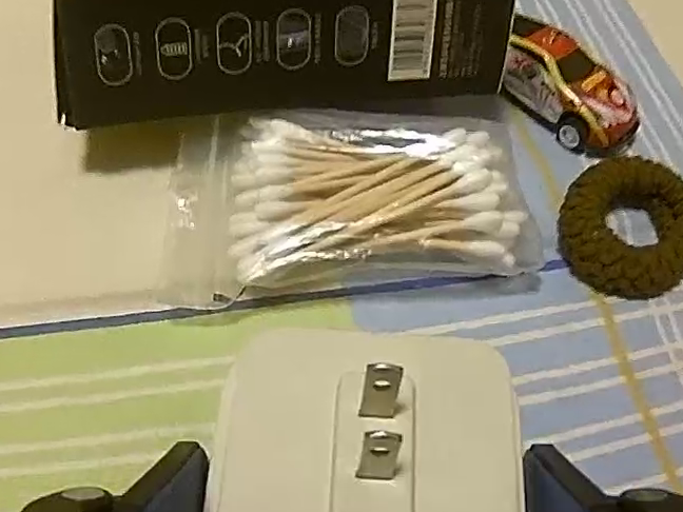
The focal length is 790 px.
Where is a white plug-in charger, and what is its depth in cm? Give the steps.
Pixel: (367, 463)
Edges: (209, 480), (521, 498)
Span in the image = sqrt((521 - 209)^2 + (498 - 480)^2) = 313 px
True span ≈ 5.5 cm
Depth = focal length * true span / span in the image = 790 * 5.5 / 313 = 13.9 cm
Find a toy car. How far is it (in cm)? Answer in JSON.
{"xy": [554, 77], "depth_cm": 24.5}
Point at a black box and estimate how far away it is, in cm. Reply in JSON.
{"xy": [244, 5], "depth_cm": 19.5}
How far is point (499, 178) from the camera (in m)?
0.21
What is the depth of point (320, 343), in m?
0.15
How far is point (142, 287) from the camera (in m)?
0.20
